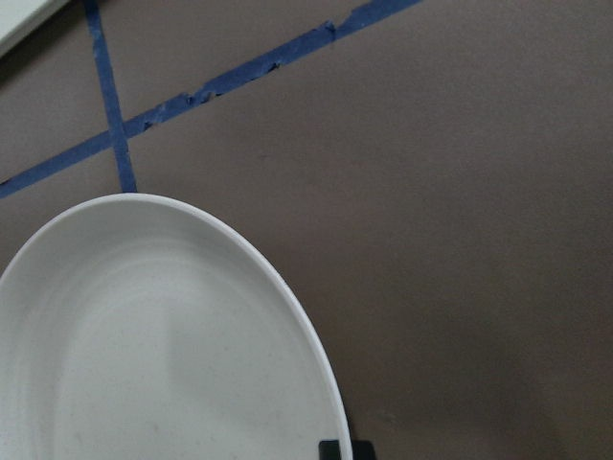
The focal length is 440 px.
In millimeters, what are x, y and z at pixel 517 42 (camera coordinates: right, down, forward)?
(80, -71, 168)

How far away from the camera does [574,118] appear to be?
0.160 meters

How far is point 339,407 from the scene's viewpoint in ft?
0.504

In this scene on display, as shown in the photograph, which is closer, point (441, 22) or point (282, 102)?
point (441, 22)

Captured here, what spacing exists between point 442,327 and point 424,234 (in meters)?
0.037

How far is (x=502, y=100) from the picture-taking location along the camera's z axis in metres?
0.169

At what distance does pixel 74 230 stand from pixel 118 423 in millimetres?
99

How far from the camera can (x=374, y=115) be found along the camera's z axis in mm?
187

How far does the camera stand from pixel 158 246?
204mm

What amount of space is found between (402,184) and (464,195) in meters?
0.024

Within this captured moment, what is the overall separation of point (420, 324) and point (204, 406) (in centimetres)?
10.5

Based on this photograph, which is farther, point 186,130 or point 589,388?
point 186,130

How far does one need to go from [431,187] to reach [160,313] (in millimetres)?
138

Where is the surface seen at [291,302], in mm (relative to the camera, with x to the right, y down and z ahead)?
(-6, 28, 169)

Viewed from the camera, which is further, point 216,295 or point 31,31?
point 31,31

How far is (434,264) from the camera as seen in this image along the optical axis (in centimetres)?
17.7

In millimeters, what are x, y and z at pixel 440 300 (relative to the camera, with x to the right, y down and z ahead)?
(52, 28, 175)

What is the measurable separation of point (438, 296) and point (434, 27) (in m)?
0.109

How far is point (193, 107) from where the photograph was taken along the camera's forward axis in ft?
0.727

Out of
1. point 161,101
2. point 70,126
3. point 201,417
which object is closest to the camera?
point 201,417

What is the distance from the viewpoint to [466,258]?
172 millimetres

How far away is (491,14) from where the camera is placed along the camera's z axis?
171mm

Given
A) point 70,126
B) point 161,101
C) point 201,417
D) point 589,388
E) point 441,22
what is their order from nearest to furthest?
1. point 589,388
2. point 441,22
3. point 201,417
4. point 161,101
5. point 70,126
